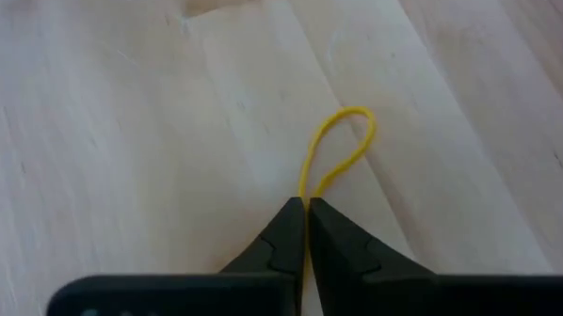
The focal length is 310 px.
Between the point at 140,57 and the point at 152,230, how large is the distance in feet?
0.20

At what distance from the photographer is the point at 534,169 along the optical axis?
11.0cm

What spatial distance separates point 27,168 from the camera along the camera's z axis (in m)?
0.10

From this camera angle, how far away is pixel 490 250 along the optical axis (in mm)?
103

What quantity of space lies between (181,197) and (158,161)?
1.5 cm

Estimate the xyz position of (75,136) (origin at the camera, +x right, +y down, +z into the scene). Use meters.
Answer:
(-0.069, -0.007, 0.100)

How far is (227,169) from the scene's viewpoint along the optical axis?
0.338 ft

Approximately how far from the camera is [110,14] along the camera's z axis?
0.361ft

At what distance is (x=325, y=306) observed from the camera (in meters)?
0.08

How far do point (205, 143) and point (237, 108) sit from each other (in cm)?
1.7

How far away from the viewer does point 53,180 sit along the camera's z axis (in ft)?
0.32

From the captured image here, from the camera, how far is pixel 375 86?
0.367 feet

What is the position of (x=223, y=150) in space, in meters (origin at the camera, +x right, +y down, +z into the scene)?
(-0.020, -0.003, 0.104)

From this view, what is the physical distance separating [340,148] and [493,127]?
0.06 meters
